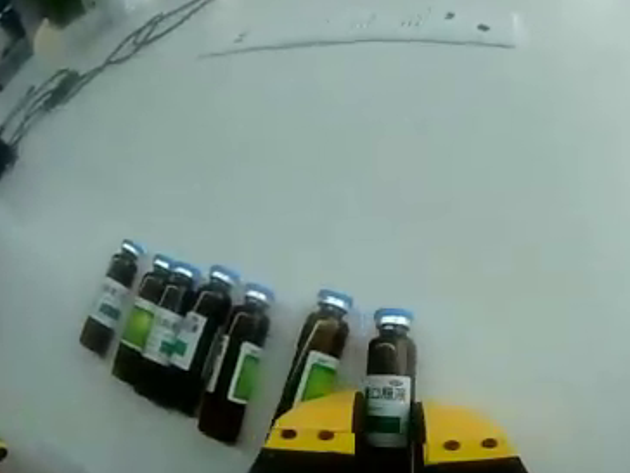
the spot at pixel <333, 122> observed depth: 21.3 centimeters
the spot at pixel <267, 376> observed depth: 14.8 centimeters
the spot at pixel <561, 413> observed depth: 10.1 centimeters
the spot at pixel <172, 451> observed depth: 14.3 centimeters
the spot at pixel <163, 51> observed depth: 38.5 centimeters
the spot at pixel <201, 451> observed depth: 13.9 centimeters
